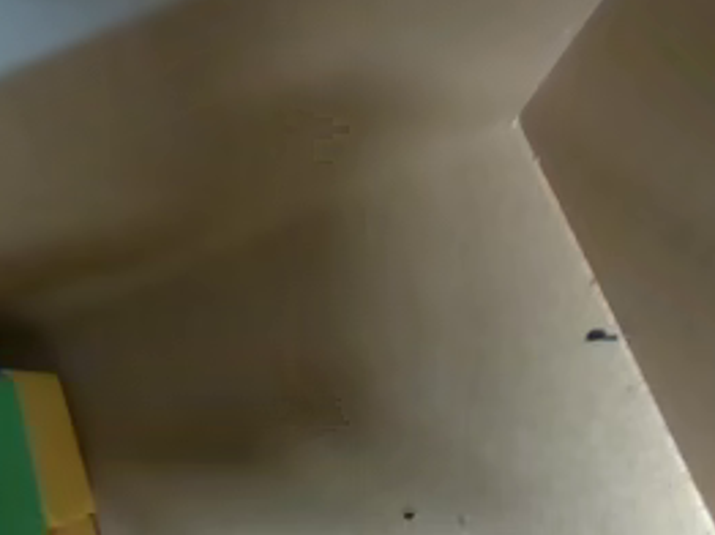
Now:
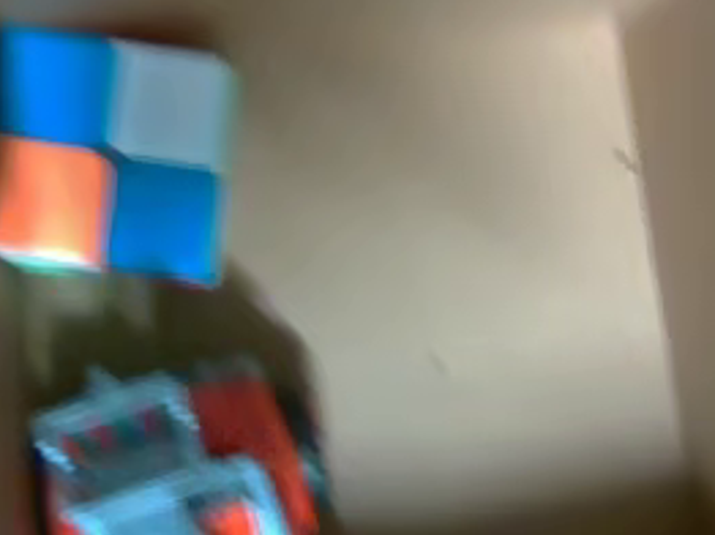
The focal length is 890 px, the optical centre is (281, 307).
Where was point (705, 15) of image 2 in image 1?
[643, 96]
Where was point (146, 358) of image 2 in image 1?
out of view
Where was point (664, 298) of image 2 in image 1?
out of view
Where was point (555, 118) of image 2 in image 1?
[464, 302]
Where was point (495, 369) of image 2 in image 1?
out of view
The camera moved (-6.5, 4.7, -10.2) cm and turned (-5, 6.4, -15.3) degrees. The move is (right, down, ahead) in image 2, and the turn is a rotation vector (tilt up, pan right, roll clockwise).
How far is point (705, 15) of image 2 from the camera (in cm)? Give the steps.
Same point in image 1: (643, 96)
Lens distortion: small
Corrected for the turn = (643, 96) rotated by (5, -6.4, 15.3) degrees = (590, 112)
Parallax in x = 590 − 705 = -115 px
Pixels from centre = 590 − 281 = 309 px
Depth = (focal length × move right − pixels from centre × move ahead) ÷ parallax = (890 × (-6.5) − 309 × (-10.2)) ÷ (-115) = (-5785 − (-3151.8)) ÷ (-115) = -2633.2 ÷ (-115) = 22.9 cm
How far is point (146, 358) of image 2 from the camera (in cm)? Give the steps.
Same point in image 1: out of view, so can't triangulate
Estimated depth ≈ 24.4 cm
